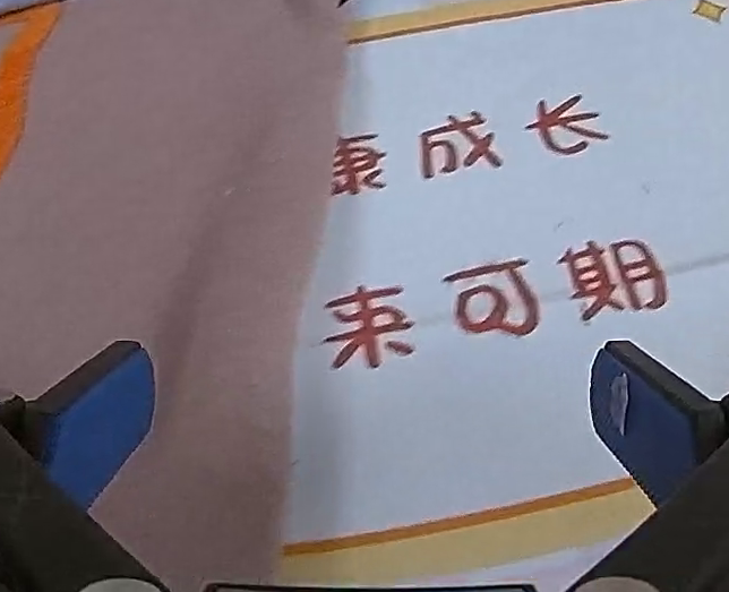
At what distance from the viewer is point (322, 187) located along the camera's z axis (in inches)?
10.07

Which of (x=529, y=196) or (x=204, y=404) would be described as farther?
(x=529, y=196)

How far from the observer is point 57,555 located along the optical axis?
0.216 feet

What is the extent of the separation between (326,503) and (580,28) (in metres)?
0.196

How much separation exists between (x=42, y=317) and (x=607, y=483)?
163mm

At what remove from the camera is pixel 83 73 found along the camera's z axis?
30.3cm

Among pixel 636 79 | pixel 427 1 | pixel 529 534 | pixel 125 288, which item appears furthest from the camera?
pixel 427 1

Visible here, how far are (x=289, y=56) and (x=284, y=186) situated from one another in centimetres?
6.2

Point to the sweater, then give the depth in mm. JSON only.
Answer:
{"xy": [79, 125], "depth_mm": 286}

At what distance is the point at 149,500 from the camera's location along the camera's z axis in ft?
0.667

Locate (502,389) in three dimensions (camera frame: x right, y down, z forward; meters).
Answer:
(0.035, 0.025, 0.217)

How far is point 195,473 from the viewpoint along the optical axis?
0.678 feet

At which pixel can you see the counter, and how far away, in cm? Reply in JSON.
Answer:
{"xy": [622, 190], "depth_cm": 24.9}

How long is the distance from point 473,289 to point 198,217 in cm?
8.6

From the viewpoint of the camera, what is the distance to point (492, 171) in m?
0.261

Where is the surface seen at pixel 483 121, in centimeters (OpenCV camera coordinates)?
(4.0, -5.7, 27.4)

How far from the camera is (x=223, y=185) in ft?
0.856

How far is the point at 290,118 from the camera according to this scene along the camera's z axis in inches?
10.79

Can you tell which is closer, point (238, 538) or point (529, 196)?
point (238, 538)
